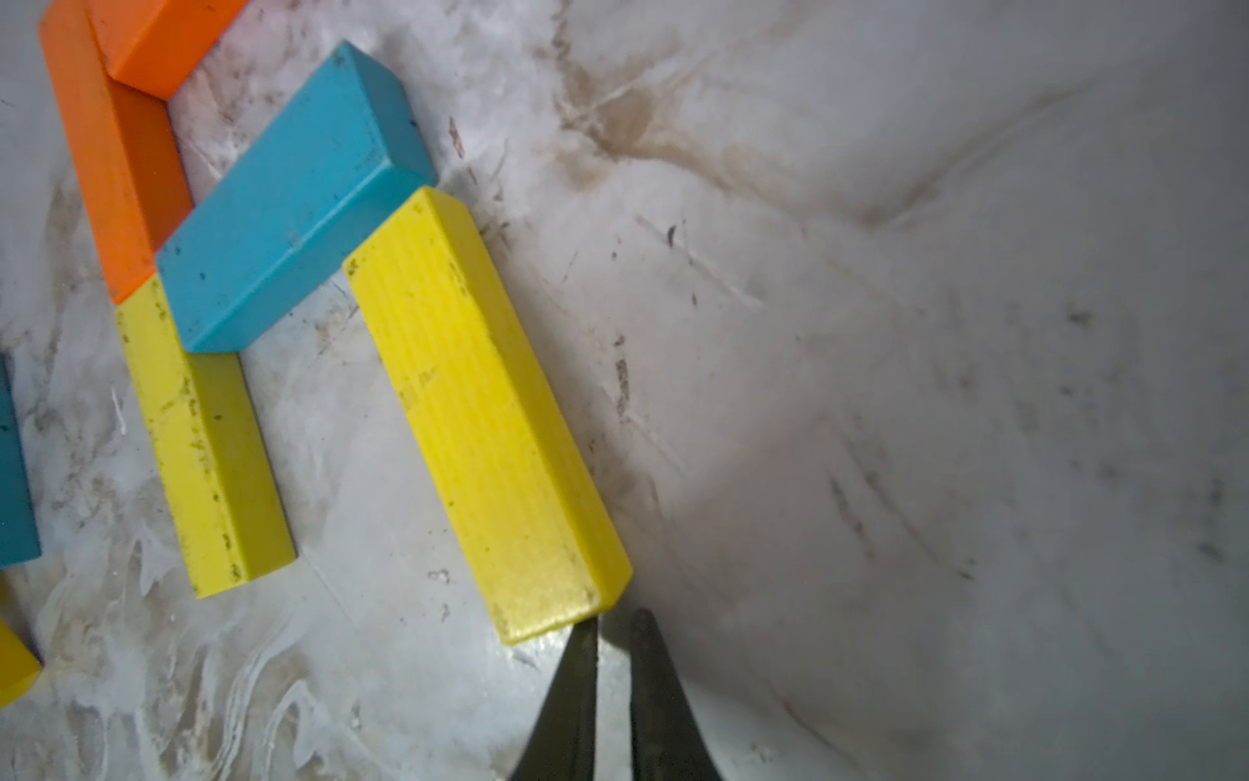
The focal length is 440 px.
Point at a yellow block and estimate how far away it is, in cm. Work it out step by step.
Location: (544, 551)
Edge pixels: (398, 210), (574, 622)
Size in pixels = sqrt((574 - 398)**2 + (622 - 210)**2) = 448 px
Actual size ~ 8.8 cm
Distance = focal length * actual size / size in pixels = 440 * 8.8 / 448 = 8.6 cm
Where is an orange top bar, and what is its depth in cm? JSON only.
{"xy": [136, 196], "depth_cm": 12.8}
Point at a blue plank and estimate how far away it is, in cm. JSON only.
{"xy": [335, 164], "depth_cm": 9.9}
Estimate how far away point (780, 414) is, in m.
0.083
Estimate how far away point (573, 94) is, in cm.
9.3
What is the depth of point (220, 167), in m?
0.135
